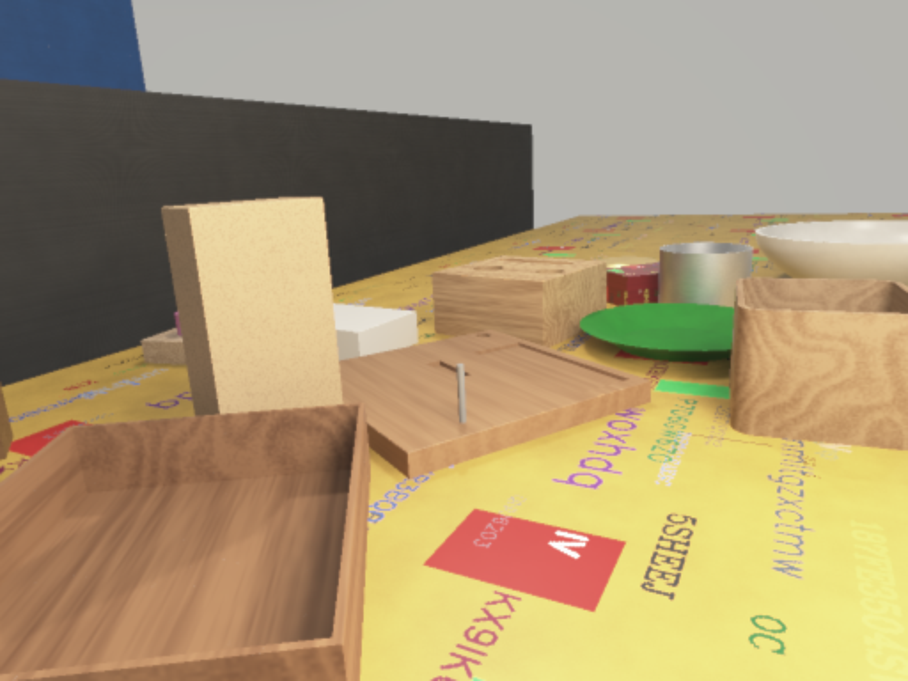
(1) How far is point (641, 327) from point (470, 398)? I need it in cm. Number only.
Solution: 27.1
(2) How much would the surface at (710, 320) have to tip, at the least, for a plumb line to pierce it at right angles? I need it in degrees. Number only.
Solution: 24
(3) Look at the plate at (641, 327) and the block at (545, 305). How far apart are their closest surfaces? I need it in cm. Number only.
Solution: 0.9
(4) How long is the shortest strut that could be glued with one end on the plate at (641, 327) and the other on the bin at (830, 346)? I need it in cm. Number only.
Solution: 1.3
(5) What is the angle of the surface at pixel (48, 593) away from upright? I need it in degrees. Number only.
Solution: 90
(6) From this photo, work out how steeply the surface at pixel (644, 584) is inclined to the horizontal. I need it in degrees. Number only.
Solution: 0
